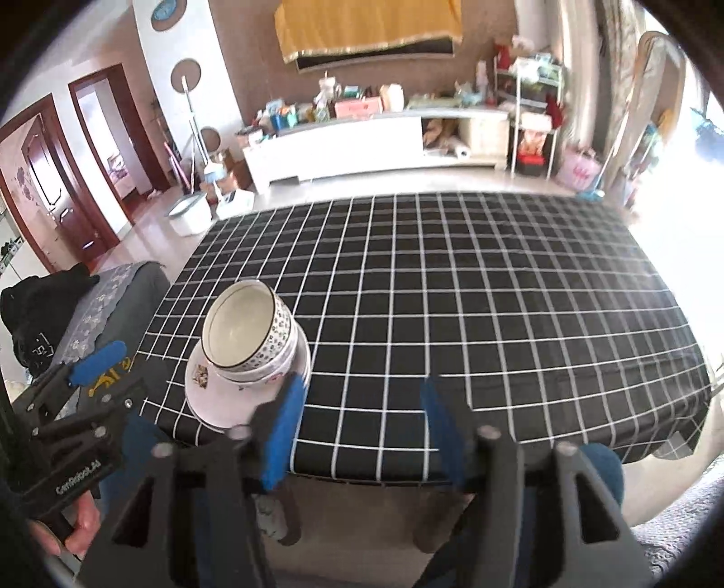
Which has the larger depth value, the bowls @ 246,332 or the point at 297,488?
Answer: Farther: the point at 297,488
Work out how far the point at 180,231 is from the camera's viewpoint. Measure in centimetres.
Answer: Close to 148.5cm.
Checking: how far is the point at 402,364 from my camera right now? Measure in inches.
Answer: It's 13.0in away.
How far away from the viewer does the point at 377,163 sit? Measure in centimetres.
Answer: It's 152.8cm away.
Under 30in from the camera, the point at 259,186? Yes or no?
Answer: no
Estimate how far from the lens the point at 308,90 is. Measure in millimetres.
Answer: About 1399mm.
